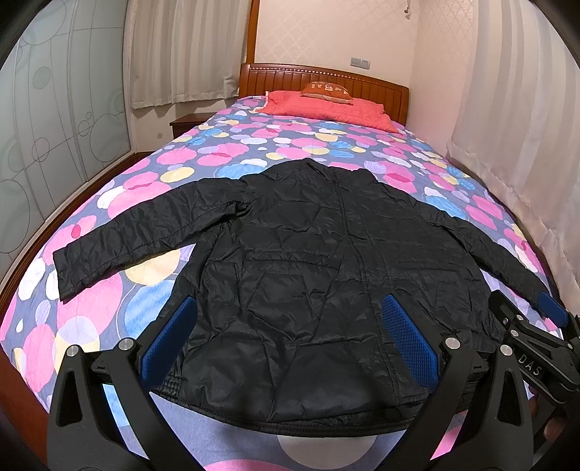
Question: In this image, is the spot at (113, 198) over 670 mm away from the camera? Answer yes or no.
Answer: no

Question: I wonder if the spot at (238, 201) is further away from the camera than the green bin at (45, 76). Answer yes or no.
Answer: I can't spot any green bin.

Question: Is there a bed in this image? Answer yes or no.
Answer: yes

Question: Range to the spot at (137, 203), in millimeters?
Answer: 410 mm

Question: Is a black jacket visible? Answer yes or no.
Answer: yes

